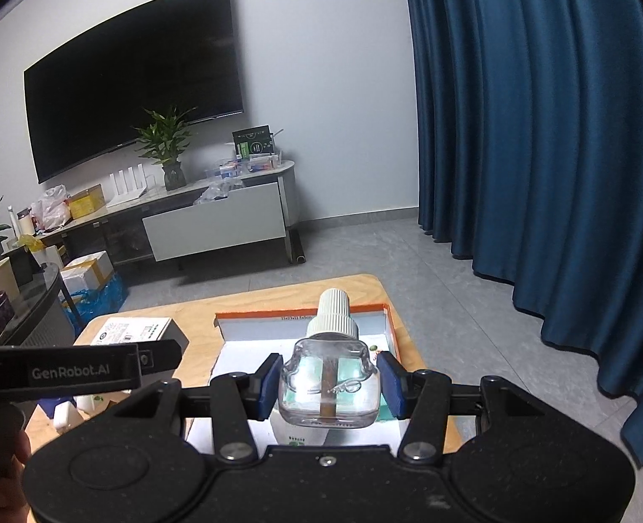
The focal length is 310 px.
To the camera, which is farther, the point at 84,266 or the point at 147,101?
the point at 147,101

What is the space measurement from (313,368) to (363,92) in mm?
1640

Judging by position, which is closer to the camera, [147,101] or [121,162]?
[147,101]

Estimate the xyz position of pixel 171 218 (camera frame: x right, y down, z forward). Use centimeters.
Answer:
(-60.9, -18.4, 116.9)

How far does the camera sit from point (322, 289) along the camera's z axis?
1.676 feet

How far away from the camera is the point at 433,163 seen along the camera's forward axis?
142.4cm

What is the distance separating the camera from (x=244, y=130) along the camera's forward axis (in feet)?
4.642

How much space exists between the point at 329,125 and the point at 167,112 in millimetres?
834

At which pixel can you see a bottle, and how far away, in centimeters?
(328, 381), 11.4 centimeters

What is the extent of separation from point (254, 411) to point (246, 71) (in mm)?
1664

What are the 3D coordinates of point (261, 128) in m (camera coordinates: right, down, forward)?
(-0.291, -0.646, 1.409)

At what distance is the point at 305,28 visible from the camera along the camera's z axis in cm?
128.0

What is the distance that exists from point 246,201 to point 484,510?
1.232 metres

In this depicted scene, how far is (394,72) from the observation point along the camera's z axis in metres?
1.410

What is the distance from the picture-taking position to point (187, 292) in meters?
1.344

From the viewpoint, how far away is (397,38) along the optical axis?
1.317m

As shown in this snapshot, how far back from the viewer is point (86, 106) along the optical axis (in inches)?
47.13
